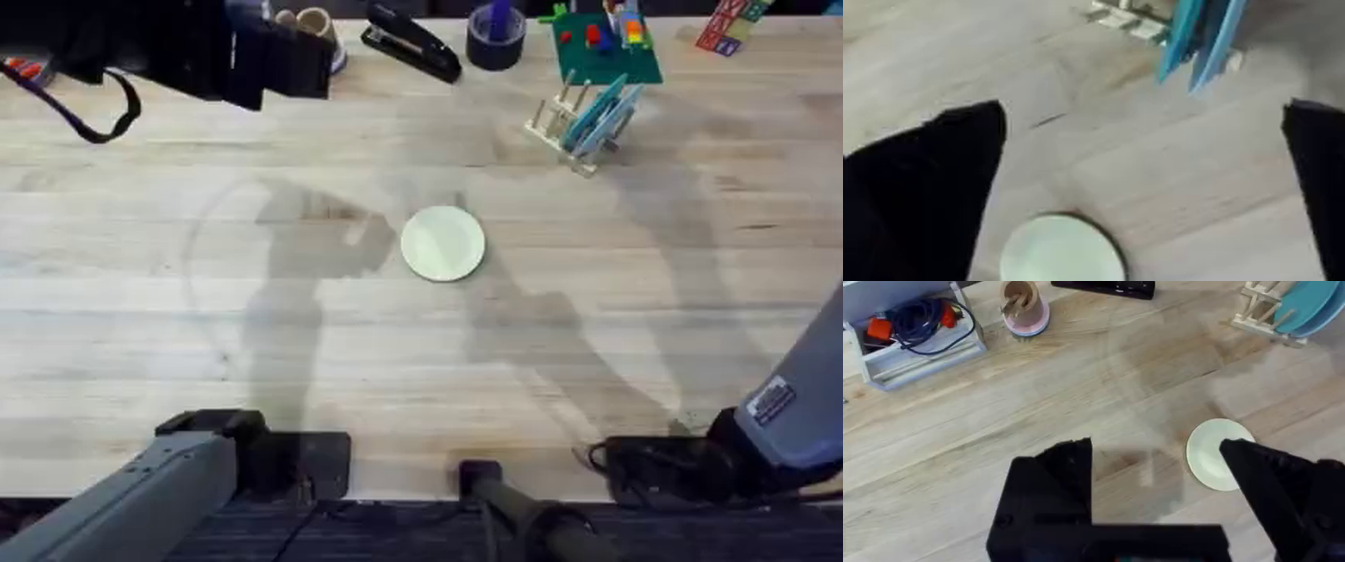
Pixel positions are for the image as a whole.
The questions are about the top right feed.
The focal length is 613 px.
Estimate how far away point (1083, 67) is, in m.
0.508
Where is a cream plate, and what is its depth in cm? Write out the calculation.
Pixel: (1063, 258)
Edges: (1001, 254), (1123, 254)
Span in pixels = 1123 − 1001 = 122 px
Actual span ≈ 11.3 cm
Depth = focal length × actual span / span in pixels = 613 × 11.3 / 122 = 56.8 cm
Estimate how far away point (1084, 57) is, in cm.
50.6
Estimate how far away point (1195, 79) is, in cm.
40.1
